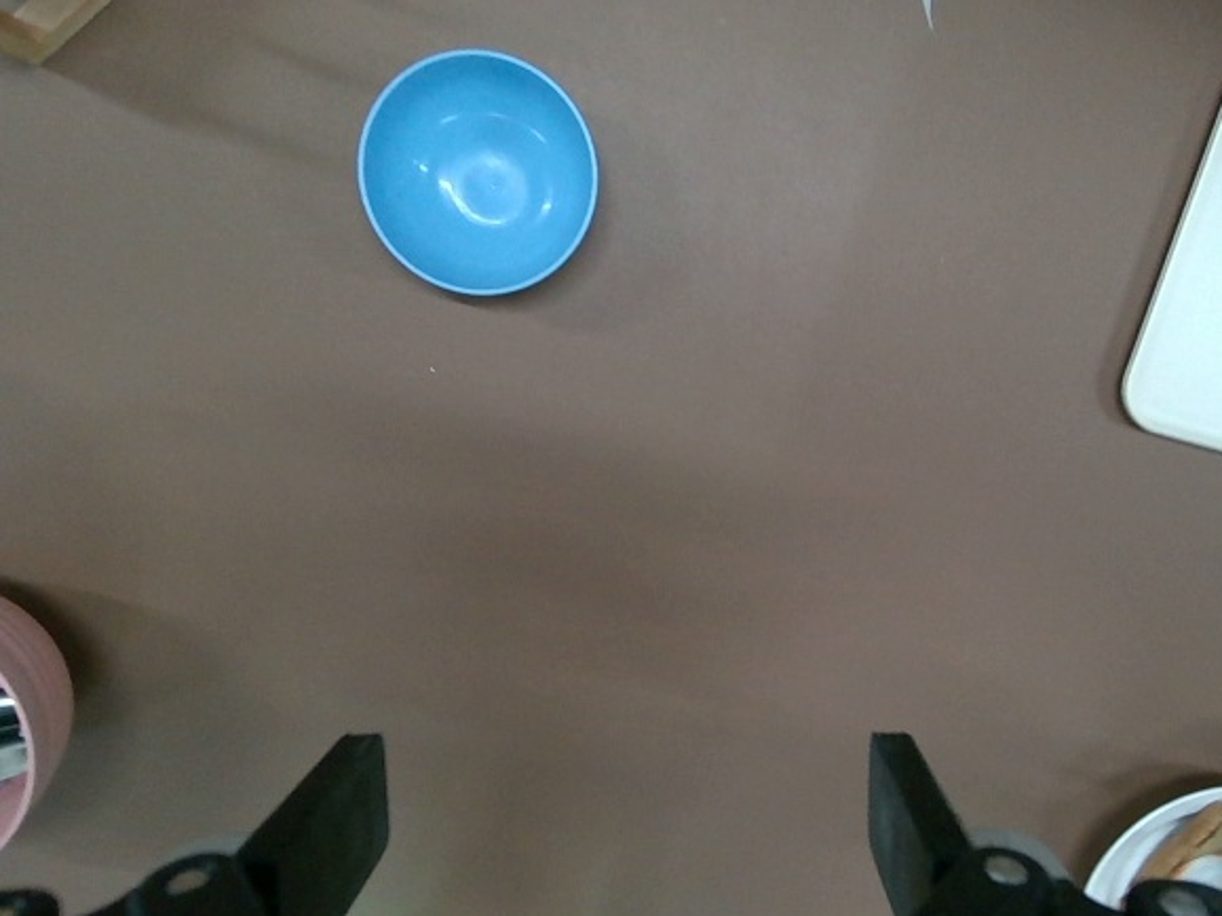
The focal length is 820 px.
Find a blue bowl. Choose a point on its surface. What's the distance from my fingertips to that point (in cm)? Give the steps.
Where the fingertips would meet: pixel (631, 751), depth ≈ 16.4 cm
Blue bowl: pixel (475, 163), depth ≈ 50.0 cm
Forward = object depth − fingertip depth = 50.0 − 16.4 = 33.6 cm
Right of the fingertips ≈ -11.6 cm
Down from the fingertips ≈ -23.3 cm
Straight-line distance = √(forward² + right² + down²) = √(33.6² + (-11.6)² + (-23.3)²) = 42.5 cm
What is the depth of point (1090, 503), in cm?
59.2
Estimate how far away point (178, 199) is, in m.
0.505
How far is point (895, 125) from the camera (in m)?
0.529
